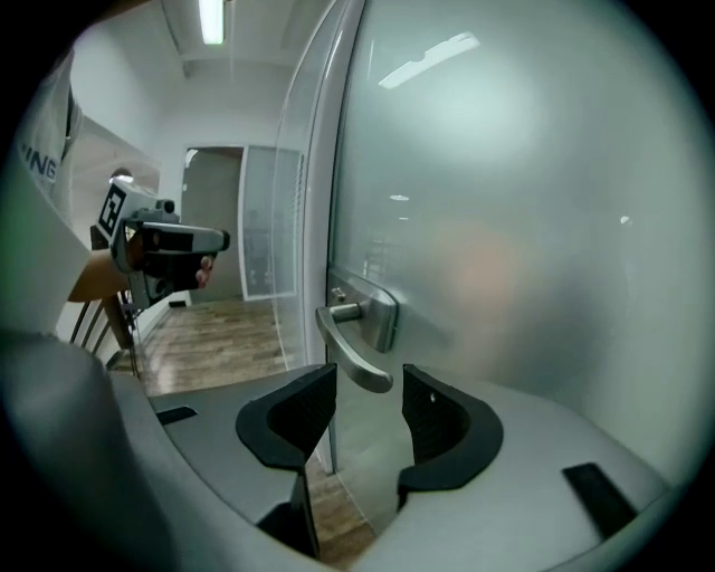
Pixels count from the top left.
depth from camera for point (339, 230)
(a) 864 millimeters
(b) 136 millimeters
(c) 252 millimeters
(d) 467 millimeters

c

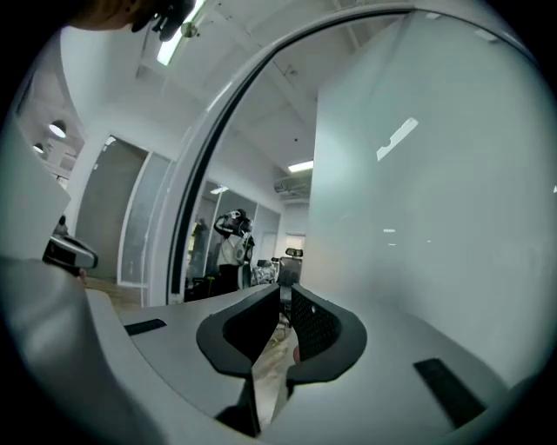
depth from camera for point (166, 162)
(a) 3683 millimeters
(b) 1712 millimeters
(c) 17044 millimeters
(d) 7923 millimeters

b

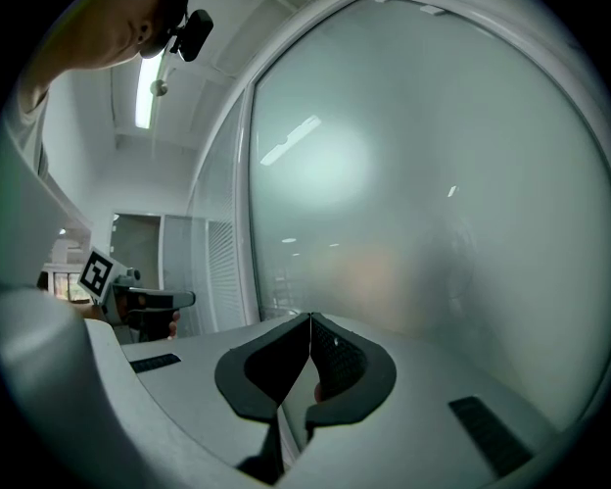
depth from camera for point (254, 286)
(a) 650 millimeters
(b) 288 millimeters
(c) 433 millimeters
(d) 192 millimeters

c

